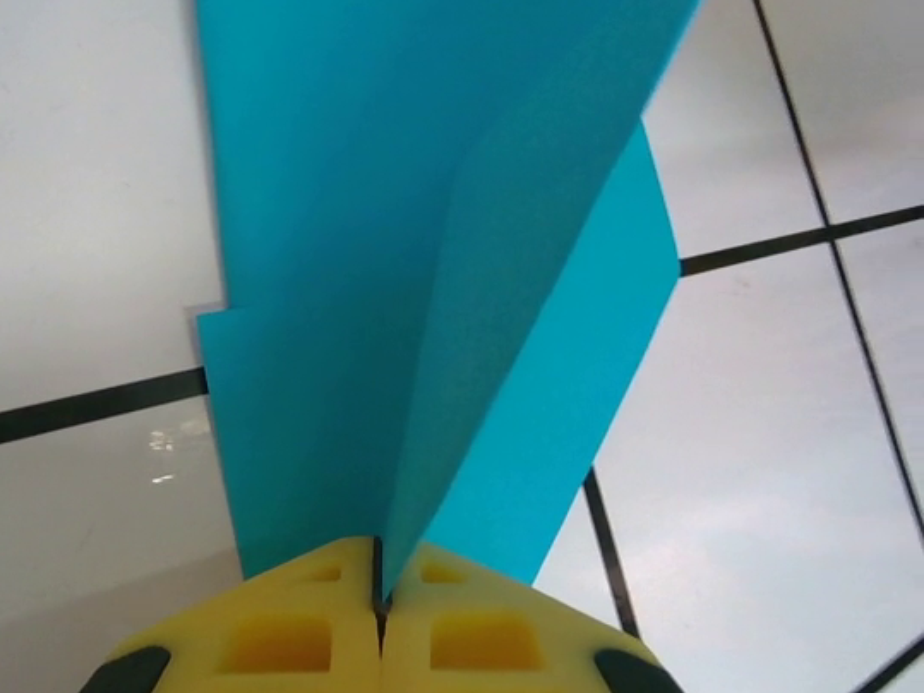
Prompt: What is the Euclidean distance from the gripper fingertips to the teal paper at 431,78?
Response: About 85 mm.

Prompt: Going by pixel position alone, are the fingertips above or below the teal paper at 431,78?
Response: Below.

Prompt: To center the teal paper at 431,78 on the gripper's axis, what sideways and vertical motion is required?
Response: Right 9 mm and up 58 mm.

